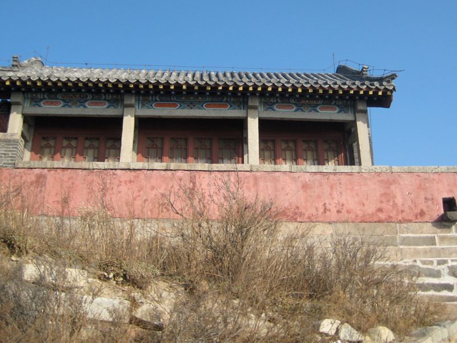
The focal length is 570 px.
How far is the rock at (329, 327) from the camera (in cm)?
704.3
